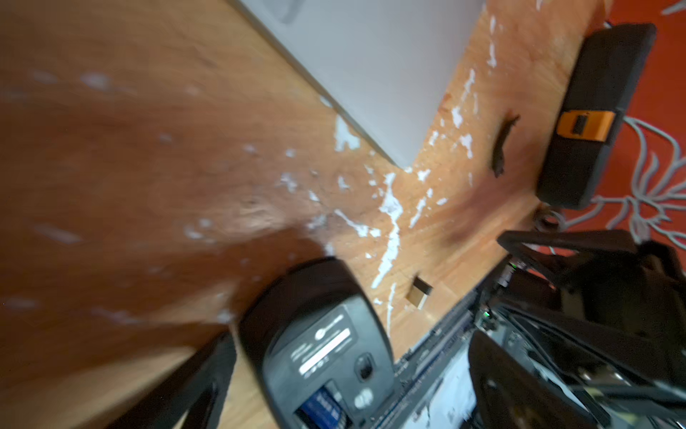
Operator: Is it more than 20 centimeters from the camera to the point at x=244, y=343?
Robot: No.
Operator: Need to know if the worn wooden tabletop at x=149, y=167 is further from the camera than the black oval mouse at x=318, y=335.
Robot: No.
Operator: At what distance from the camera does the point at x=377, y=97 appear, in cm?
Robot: Approximately 10.0 centimeters.
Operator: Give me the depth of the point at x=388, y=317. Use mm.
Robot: Approximately 181 millimeters.
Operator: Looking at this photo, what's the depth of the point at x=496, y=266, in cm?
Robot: Approximately 37.0 centimeters.
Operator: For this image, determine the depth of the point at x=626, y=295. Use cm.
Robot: Approximately 16.7 centimeters.
